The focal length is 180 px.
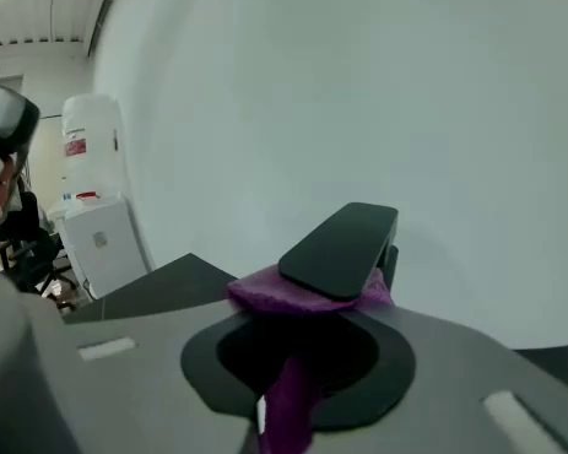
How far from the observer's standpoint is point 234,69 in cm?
24.4

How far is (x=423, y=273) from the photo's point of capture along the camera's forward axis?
0.639ft

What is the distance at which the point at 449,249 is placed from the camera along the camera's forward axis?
0.562 feet

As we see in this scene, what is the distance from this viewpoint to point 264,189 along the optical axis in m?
0.278

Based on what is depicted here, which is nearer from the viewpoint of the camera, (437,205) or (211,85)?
(437,205)

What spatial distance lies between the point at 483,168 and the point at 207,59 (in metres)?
0.478

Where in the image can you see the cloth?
[286, 412]

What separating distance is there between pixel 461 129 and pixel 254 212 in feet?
0.996

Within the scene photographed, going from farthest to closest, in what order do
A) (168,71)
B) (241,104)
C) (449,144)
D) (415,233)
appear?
(168,71)
(241,104)
(415,233)
(449,144)

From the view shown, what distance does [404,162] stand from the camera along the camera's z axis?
0.565 ft

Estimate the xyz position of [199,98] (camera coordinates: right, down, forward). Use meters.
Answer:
(-0.173, -0.240, 0.299)

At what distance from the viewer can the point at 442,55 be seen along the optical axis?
0.106 meters

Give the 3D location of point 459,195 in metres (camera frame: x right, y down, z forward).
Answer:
(0.194, -0.029, 0.150)

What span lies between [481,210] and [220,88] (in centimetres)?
43.0

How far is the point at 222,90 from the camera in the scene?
0.267 m

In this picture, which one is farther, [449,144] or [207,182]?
[207,182]

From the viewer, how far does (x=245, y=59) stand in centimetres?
22.9

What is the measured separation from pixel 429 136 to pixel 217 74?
1.164 ft
